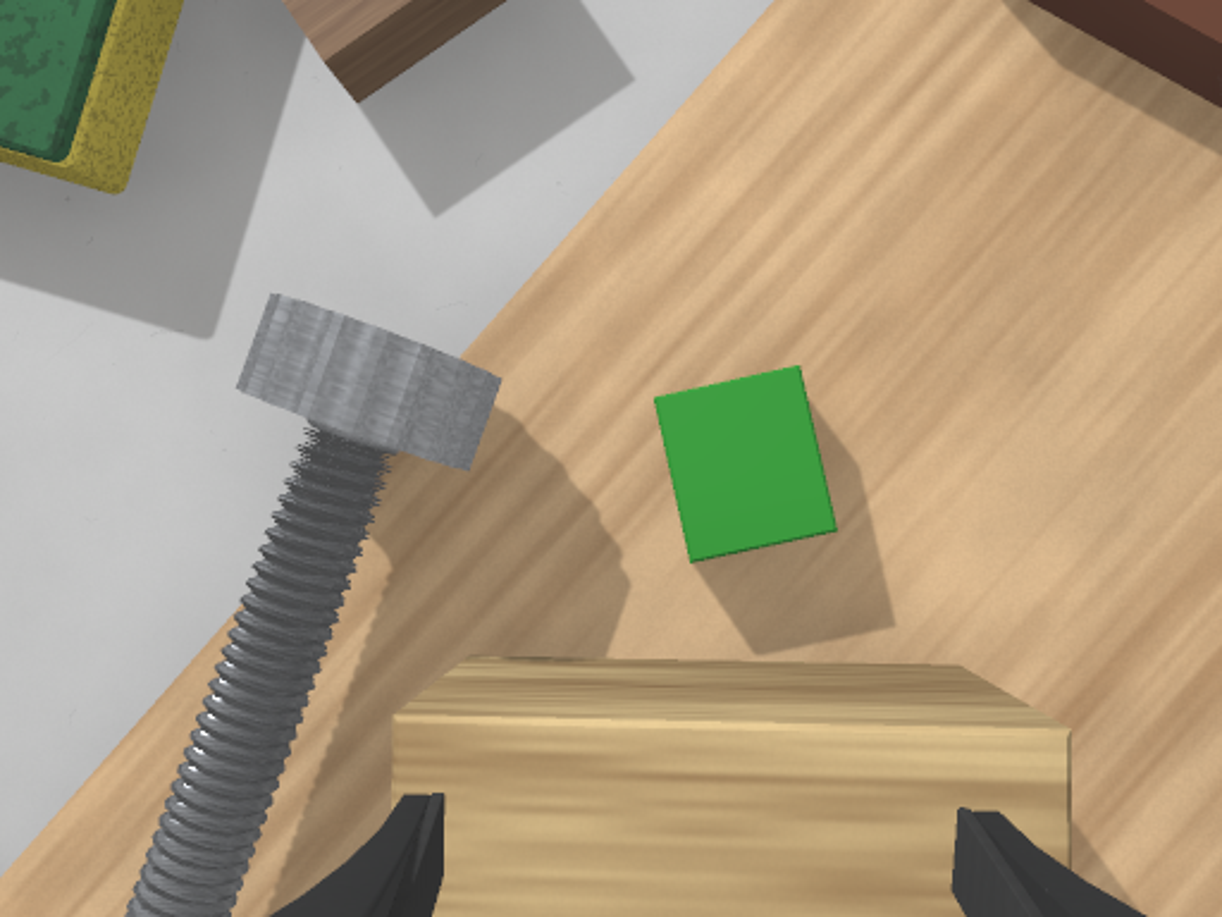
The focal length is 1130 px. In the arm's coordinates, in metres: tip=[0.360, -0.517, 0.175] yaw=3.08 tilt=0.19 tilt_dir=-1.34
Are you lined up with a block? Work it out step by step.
Block: pixel (721, 784)
Spot straight below the gripper: (683, 654)
Offset right in the image ≈ 0.006 m
Offset up in the image ≈ -0.011 m
Image right, in the arm's axes = (cos(yaw), sin(yaw)) = (cos(3.08), sin(3.08)) = (-0.998, 0.062)
Image up, in the arm's axes = (-sin(yaw), cos(yaw)) = (-0.062, -0.998)
Move = offset right * image right + offset up * image up = 0.006 * (-0.998, 0.062) + (-0.011) * (-0.062, -0.998) = (-0.005, 0.011) m
Target = tip + move = (0.360, -0.517) + (-0.005, 0.011) = (0.355, -0.506) m
Length of the move = sqrt((-0.005)^2 + 0.011^2) = 0.012 m
Lined up (within 0.02 m)? 0.012 < 0.02, so yes
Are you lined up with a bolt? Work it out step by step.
Bolt: pixel (299, 576)
Spot straight below the gripper: (683, 654)
Offset right in the image ≈ -0.075 m
Offset up in the image ≈ 0.016 m
Image right, in the arm's axes = (cos(yaw), sin(yaw)) = (cos(3.08), sin(3.08)) = (-0.998, 0.062)
Image up, in the arm's axes = (-sin(yaw), cos(yaw)) = (-0.062, -0.998)
Move = offset right * image right + offset up * image up = -0.075 * (-0.998, 0.062) + 0.016 * (-0.062, -0.998) = (0.074, -0.021) m
Target = tip + move = (0.360, -0.517) + (0.074, -0.021) = (0.434, -0.538) m
Length of the move = sqrt(0.074^2 + (-0.021)^2) = 0.077 m
Lined up (within 0.02 m)? 0.077 >= 0.02, so no
